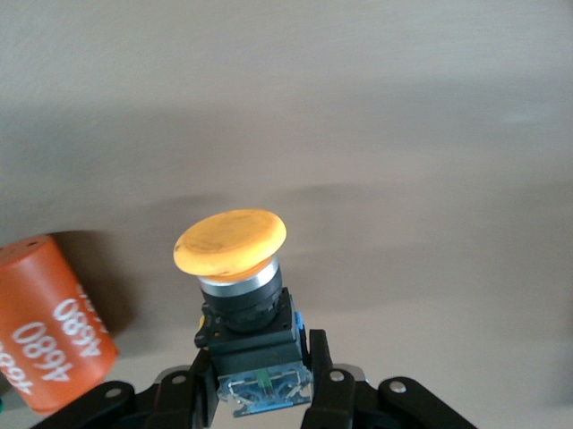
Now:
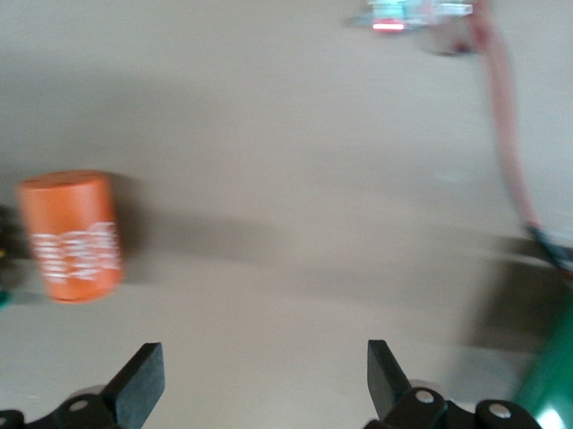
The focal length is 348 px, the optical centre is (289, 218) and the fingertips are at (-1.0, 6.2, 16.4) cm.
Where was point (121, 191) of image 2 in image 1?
[82, 252]
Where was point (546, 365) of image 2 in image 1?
out of view
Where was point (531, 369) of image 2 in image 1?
out of view
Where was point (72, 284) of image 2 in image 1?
[47, 390]
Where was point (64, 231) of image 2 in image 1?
[12, 330]
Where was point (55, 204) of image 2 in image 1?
out of view
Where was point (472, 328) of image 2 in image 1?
out of view
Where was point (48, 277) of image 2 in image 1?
[15, 388]
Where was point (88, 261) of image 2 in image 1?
[55, 358]
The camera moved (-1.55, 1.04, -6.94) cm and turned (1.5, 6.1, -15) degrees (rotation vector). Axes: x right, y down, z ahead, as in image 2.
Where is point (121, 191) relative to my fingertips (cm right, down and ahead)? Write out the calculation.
In image 1: (82, 252)
Lens distortion: small
Without the rotation = (82, 252) rotated by (-1.5, -6.1, 15) degrees = (25, 200)
Shift in x = 25 - 121 = -96 px
Pixels from centre = 25 - 289 = -264 px
Depth = (focal length * move right - pixels from centre * move ahead) / shift = (348 * (-1.55) - (-264) * (-6.94)) / (-96) = (-539.4 - 1832.16) / (-96) = -2371.56 / (-96) = 24.7 cm
Right of the camera = (x - centre x) * depth / focal length = (121 - 289) * 24.7 / 348 = -11.9 cm
Down from the camera = (y - centre y) * depth / focal length = (191 - 218) * 24.7 / 348 = -1.9 cm
From the fingertips = (right, down, depth) - fingertips = (-11.9, -1.9, 24.7) - (-1.0, 6.2, 16.4) = (-10.9, -8.1, 8.3) cm
Would the fingertips close on that exact spot? no
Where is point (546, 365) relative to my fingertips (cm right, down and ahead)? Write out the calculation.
In image 1: out of view, so can't triangulate
Depth by eye: about 26.3 cm
Right of the camera: about 19.7 cm
Down from the camera: about 11.2 cm
From the fingertips = (right, down, depth) - fingertips = (19.7, 11.2, 26.3) - (-1.0, 6.2, 16.4) = (20.7, 5.0, 9.9) cm
Would the fingertips close on that exact spot? no
